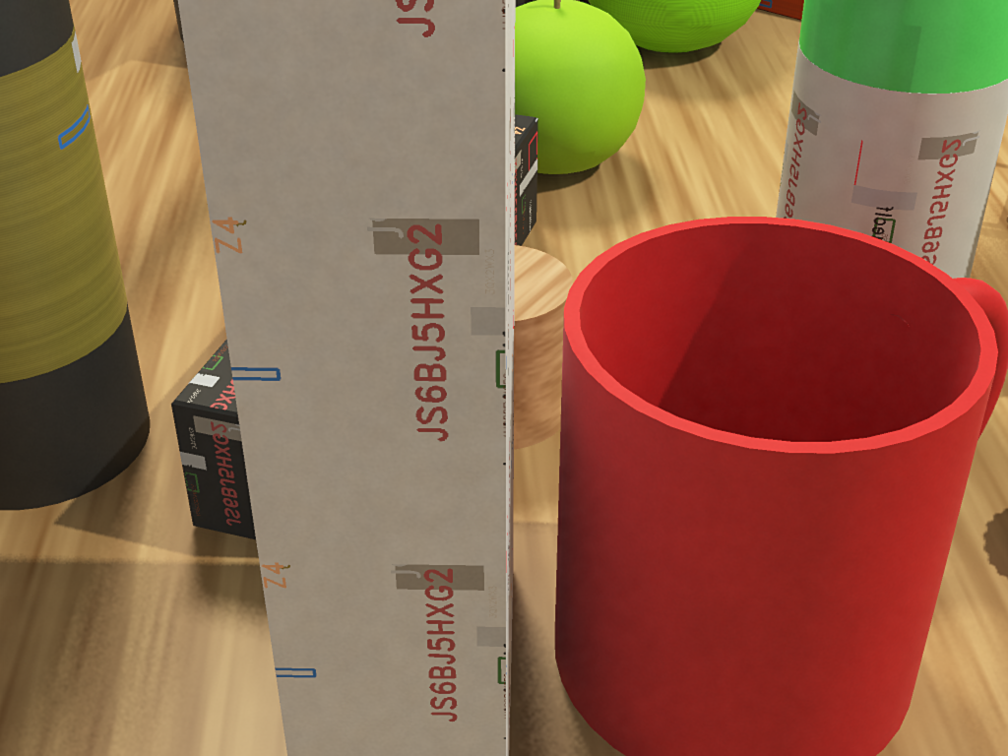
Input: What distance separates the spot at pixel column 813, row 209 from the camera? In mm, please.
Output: 353
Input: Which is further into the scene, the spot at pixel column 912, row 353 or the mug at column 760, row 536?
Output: spot at pixel column 912, row 353
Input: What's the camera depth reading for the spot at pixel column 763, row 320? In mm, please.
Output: 304
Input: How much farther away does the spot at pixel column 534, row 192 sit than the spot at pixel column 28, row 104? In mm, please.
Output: 163
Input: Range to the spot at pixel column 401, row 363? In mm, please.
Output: 192
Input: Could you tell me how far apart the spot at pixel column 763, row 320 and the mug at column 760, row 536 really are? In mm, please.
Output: 78
